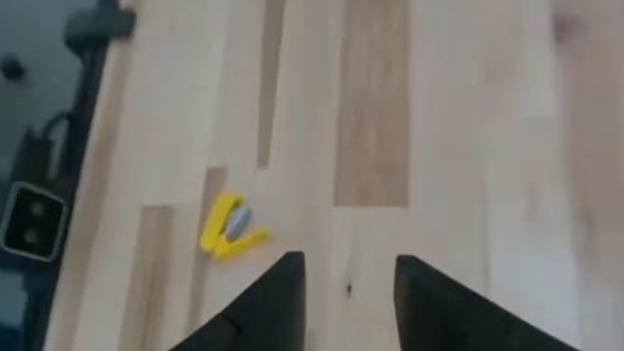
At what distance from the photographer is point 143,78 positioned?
0.375 meters

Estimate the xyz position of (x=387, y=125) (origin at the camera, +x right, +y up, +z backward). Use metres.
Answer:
(0.049, 0.032, -0.317)

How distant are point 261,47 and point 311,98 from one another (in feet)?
0.198

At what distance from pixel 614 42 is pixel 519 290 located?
16.6 cm

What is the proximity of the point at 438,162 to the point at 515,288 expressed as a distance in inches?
3.33

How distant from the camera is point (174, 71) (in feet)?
1.217

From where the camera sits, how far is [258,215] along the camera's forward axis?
31.4 cm

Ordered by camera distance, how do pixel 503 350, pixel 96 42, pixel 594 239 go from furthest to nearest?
pixel 96 42 → pixel 594 239 → pixel 503 350

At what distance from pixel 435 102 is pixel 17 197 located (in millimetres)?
268

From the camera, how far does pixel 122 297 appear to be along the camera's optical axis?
12.38 inches

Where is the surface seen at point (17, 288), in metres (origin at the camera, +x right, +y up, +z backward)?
(-0.213, -0.082, -0.345)

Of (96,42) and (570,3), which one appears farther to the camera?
(96,42)

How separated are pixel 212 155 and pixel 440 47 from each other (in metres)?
0.170

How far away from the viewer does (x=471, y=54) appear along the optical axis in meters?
0.322

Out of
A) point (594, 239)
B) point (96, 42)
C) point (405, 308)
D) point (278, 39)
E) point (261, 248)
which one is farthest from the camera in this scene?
point (96, 42)

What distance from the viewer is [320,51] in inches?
13.73

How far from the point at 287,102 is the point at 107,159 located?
139 mm

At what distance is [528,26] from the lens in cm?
32.1

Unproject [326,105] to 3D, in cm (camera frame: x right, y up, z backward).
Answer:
(1.0, 4.7, -33.2)

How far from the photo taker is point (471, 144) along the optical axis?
0.987ft

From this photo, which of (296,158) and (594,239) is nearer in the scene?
(594,239)

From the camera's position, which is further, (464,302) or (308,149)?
(308,149)

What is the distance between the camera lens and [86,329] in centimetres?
31.2
